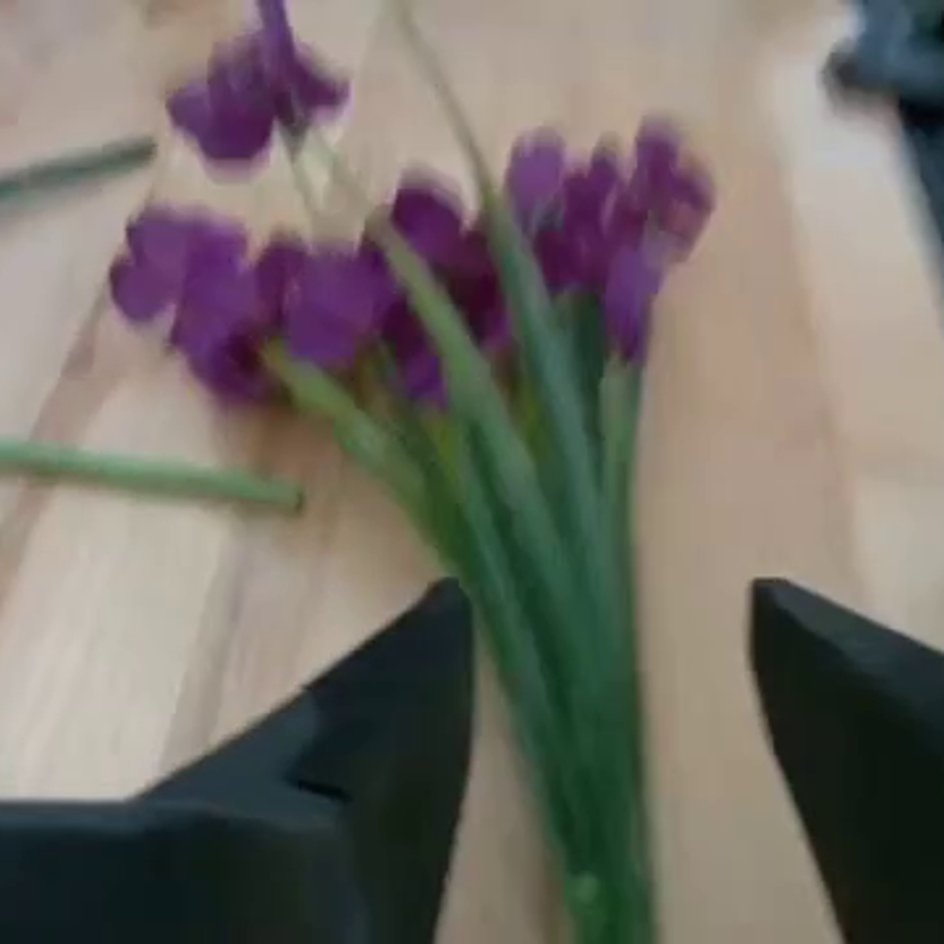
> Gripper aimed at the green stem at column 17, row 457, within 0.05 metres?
no
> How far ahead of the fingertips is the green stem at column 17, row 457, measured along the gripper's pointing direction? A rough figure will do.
0.07 metres from the fingertips.
